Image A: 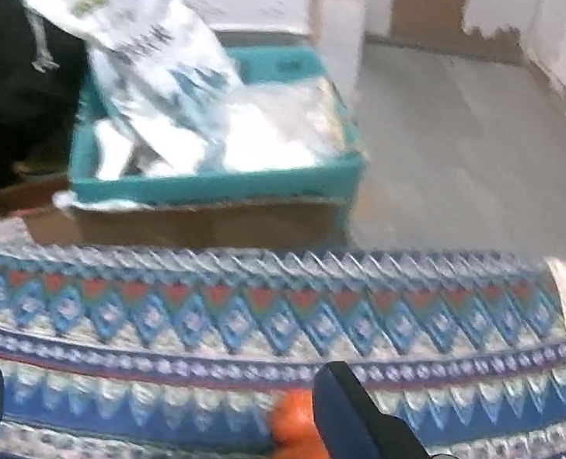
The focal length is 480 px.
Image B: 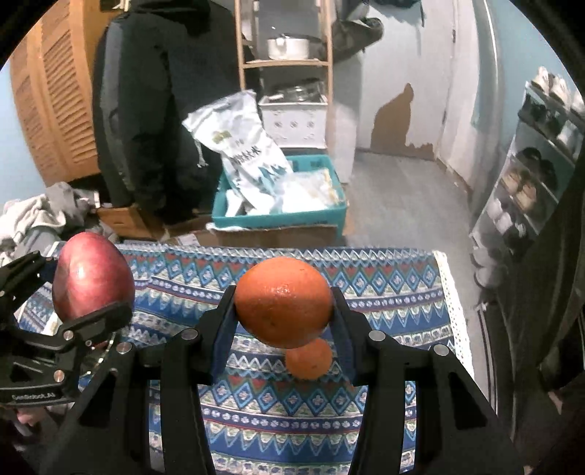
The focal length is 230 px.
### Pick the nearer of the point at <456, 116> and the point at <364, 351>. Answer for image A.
the point at <364, 351>

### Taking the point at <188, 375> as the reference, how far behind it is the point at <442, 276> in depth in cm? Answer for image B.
29.7 cm

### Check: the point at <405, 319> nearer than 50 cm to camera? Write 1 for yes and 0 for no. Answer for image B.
1

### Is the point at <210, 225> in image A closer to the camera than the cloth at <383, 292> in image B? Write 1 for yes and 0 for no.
0

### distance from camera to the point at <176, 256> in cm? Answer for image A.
40.6 cm

